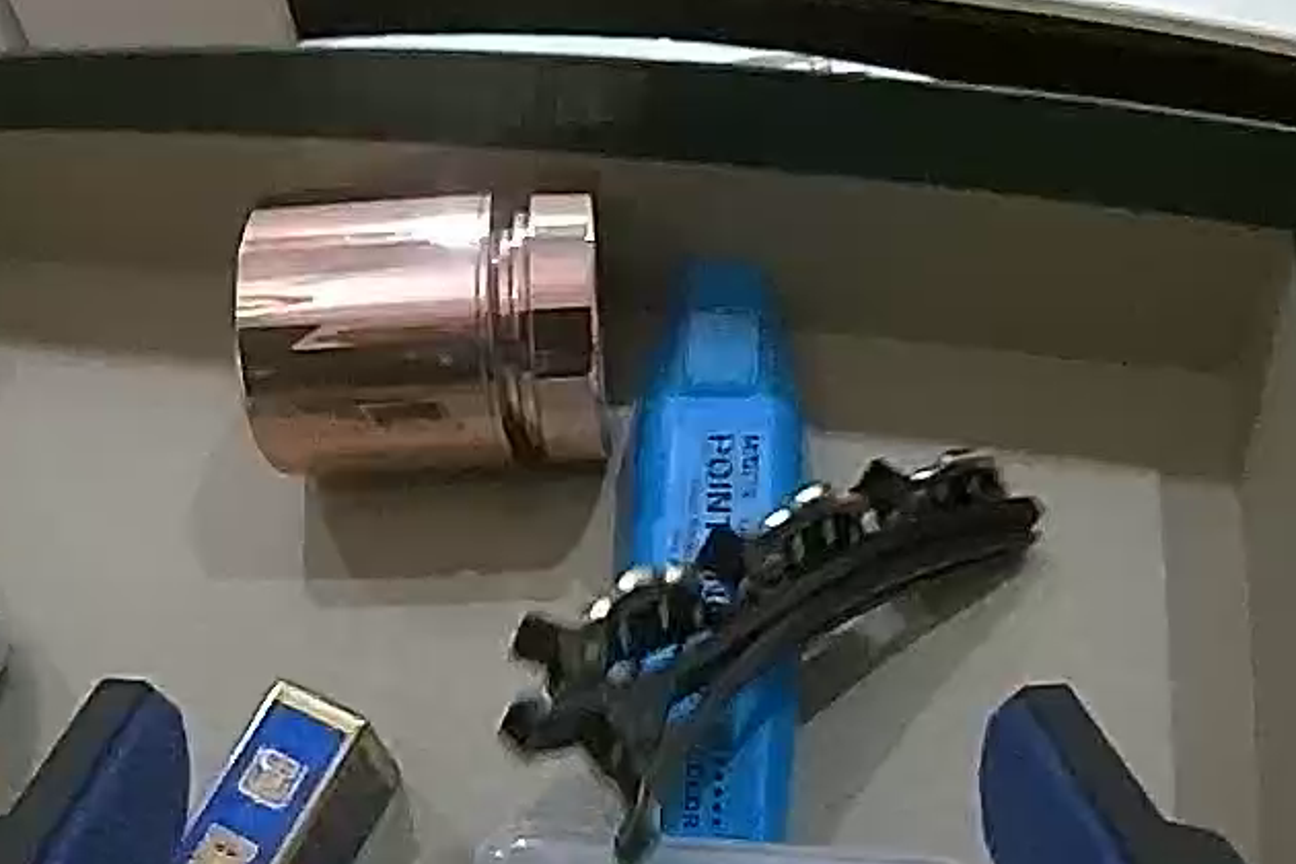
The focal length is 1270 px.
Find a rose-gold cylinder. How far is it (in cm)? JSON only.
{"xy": [400, 334], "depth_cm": 18.0}
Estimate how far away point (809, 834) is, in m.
0.16
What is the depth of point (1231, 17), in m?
0.77
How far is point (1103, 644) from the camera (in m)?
0.18
